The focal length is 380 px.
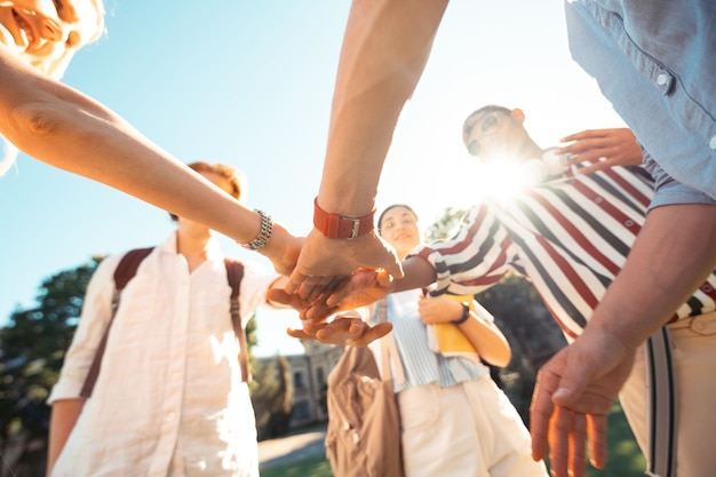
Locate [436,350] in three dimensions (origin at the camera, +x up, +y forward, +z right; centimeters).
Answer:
(-86, 288, 60)

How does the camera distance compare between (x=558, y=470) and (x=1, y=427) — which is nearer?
(x=558, y=470)

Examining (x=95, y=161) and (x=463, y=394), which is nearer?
(x=95, y=161)

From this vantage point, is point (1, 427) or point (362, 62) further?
point (1, 427)

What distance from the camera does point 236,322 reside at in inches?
93.2

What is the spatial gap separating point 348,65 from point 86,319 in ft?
7.03

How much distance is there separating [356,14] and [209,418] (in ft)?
6.53

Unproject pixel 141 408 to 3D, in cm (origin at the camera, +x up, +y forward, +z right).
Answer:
(-87, 192, -110)

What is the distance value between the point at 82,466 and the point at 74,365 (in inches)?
22.4

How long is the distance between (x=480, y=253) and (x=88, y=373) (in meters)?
2.30

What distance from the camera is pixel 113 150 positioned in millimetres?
1224

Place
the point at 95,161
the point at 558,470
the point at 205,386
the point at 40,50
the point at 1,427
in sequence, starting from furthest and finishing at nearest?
the point at 1,427 → the point at 205,386 → the point at 40,50 → the point at 95,161 → the point at 558,470

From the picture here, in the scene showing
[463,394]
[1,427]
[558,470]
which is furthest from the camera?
[1,427]

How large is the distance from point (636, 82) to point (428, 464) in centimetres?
243

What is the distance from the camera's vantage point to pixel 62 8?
1691 millimetres

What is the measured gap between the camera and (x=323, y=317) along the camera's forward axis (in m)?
1.98

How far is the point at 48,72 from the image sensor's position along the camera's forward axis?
5.85 feet

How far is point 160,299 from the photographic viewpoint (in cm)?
224

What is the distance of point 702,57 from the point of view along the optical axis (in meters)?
0.92

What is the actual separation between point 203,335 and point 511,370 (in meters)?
14.6

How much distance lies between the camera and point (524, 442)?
2.64 meters

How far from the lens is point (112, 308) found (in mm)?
2242

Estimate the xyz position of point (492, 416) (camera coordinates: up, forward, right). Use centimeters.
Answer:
(-128, 271, 96)
